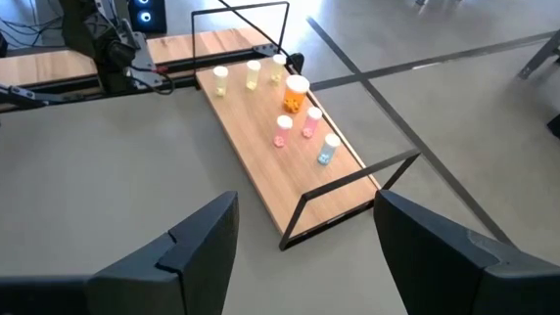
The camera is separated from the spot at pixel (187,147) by 61.2 centimeters.
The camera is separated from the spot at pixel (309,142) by 61.2 centimeters.
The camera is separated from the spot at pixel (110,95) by 65.1 centimeters.
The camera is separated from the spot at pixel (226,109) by 62.9 centimeters.
